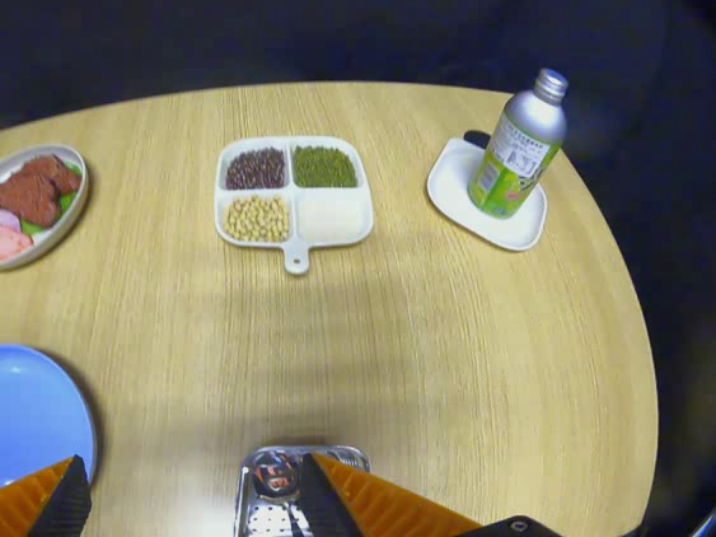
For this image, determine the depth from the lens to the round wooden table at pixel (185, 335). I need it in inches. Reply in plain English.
Measured from the camera, the round wooden table at pixel (185, 335) is 13.1 inches away.

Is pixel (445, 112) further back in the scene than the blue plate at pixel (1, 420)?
Yes

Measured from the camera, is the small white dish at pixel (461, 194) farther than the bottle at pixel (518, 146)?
Yes

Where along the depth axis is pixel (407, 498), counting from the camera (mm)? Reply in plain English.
Pixel (407, 498) sits 109 millimeters from the camera.

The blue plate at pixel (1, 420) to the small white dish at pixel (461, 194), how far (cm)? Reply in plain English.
A straight line from the blue plate at pixel (1, 420) to the small white dish at pixel (461, 194) would be 53.7 centimeters long.

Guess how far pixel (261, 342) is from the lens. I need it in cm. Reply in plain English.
The camera is separated from pixel (261, 342) by 34.0 centimeters.

